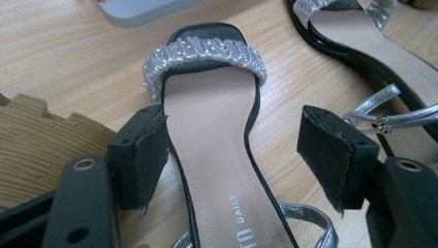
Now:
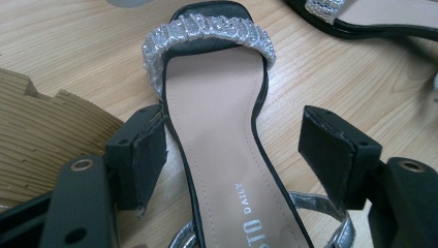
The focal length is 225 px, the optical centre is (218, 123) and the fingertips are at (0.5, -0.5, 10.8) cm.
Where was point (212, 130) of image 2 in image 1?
[207, 145]
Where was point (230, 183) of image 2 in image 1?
[225, 195]
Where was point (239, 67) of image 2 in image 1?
[232, 85]
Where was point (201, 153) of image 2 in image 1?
[198, 167]
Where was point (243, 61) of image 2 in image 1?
[236, 79]
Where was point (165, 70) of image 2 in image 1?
[164, 88]
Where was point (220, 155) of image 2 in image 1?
[215, 168]
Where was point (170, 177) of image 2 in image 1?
[168, 189]
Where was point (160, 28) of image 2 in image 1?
[160, 50]
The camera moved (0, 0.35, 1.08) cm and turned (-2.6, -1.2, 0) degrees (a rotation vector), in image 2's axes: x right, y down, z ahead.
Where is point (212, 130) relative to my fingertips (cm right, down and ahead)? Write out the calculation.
Match in image 1: (207, 145)
Lens distortion: small
Without the rotation = (207, 145) rotated by (2.6, 1.2, 0) degrees = (212, 135)
Parallax in y = 135 - 130 = 5 px, too small to triangulate
Depth ~ 14.3 cm
Right of the camera = (x - centre x) * depth / focal length = (212 - 218) * 14.3 / 225 = -0.4 cm
Down from the camera = (y - centre y) * depth / focal length = (130 - 123) * 14.3 / 225 = 0.4 cm
Offset = (right, down, depth) - fingertips = (-0.4, 0.4, 14.3) - (0.5, -0.5, 10.8) = (-0.9, 0.9, 3.5) cm
Would the fingertips close on that exact spot? no
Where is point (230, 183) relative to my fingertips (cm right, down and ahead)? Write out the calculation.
Match in image 1: (225, 195)
Lens distortion: small
Without the rotation = (225, 195) rotated by (2.6, 1.2, 0) degrees = (230, 184)
Parallax in y = 184 - 183 = 1 px, too small to triangulate
Depth ~ 11.8 cm
Right of the camera = (x - centre x) * depth / focal length = (230 - 218) * 11.8 / 225 = 0.6 cm
Down from the camera = (y - centre y) * depth / focal length = (183 - 123) * 11.8 / 225 = 3.1 cm
Offset = (right, down, depth) - fingertips = (0.6, 3.1, 11.8) - (0.5, -0.5, 10.8) = (0.1, 3.6, 1.0) cm
Would the fingertips close on that exact spot? no
